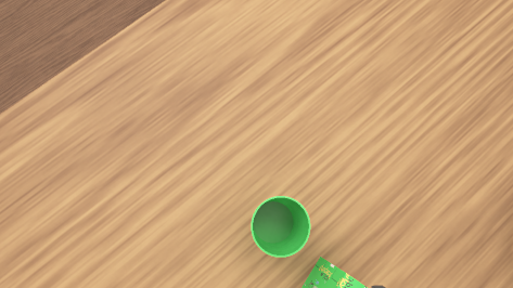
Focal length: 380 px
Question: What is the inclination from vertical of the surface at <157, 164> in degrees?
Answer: 90

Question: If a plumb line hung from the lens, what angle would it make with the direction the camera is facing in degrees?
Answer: 9

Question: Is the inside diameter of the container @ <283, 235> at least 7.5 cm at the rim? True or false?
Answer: False

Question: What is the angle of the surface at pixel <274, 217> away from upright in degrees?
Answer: 90

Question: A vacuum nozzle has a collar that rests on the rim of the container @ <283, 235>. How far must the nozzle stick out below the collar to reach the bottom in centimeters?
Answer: 6.0

